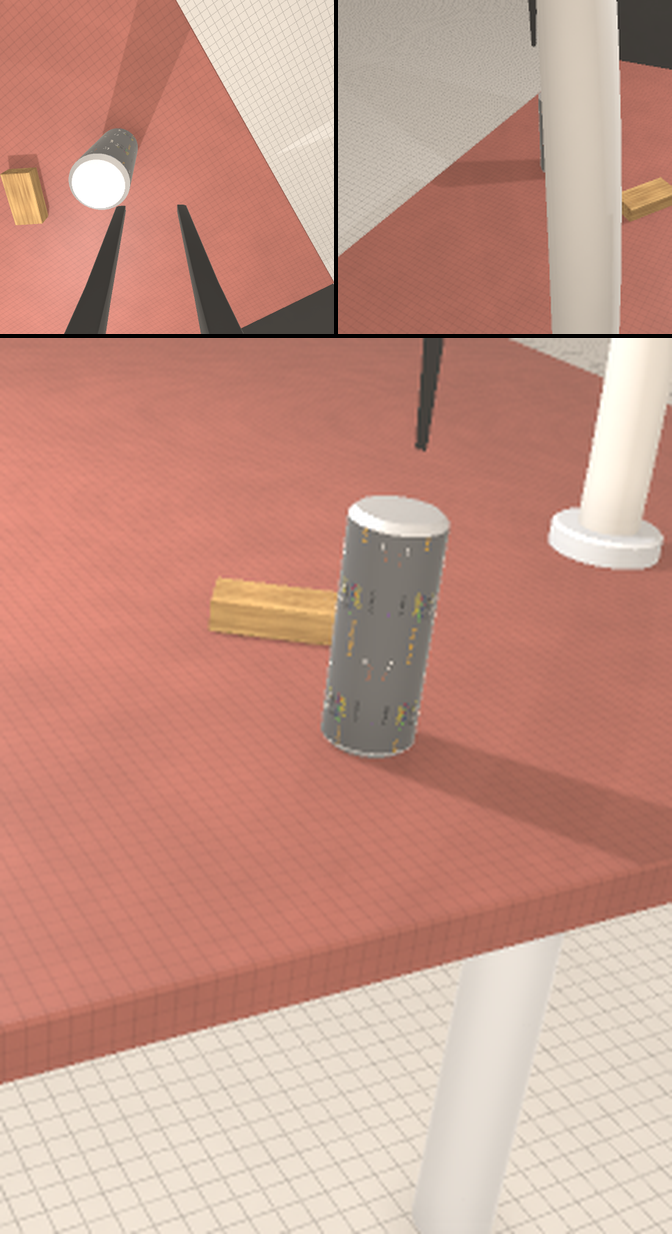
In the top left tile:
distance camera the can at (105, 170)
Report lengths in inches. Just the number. 7.3
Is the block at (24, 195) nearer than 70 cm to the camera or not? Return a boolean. true
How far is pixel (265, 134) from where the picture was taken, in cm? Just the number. 112.9
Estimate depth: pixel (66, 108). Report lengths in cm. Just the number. 29.4
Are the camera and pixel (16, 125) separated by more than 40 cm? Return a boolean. false
